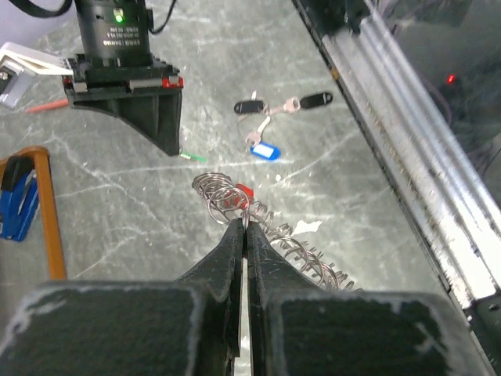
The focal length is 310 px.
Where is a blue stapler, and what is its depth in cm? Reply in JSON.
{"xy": [19, 187], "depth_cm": 53.5}
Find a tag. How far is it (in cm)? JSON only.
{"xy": [264, 150], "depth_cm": 46.0}
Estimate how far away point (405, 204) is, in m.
0.399
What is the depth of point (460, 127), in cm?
39.9
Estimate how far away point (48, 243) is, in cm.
51.0
